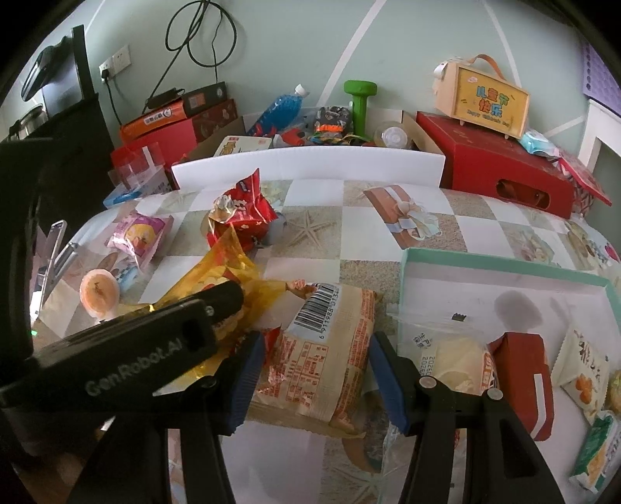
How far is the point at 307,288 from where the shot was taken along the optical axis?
15.3cm

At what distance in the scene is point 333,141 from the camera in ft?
1.299

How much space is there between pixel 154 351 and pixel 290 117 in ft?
1.745

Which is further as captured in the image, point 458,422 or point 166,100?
point 166,100

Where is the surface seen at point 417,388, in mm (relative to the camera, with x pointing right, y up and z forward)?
(35, -39, 69)

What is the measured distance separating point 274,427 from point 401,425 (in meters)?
0.086

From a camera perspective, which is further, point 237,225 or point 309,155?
point 309,155

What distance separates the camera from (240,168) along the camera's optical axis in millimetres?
295

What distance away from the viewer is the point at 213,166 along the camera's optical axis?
0.974ft

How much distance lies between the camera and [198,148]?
0.361m

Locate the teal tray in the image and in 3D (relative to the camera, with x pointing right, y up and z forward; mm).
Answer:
[505, 268], at (156, 5, 150)

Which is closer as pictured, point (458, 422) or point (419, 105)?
point (458, 422)

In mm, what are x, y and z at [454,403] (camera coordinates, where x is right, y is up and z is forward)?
(45, -42, 59)

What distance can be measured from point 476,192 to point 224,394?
0.409 meters

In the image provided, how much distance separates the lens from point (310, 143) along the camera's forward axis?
0.394 m

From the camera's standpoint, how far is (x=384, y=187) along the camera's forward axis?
252 mm

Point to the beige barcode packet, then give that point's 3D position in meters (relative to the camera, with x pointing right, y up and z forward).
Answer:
(322,349), at (0.004, -0.038, 0.116)

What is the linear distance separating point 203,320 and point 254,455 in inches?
3.76

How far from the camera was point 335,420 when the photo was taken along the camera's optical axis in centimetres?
9.8
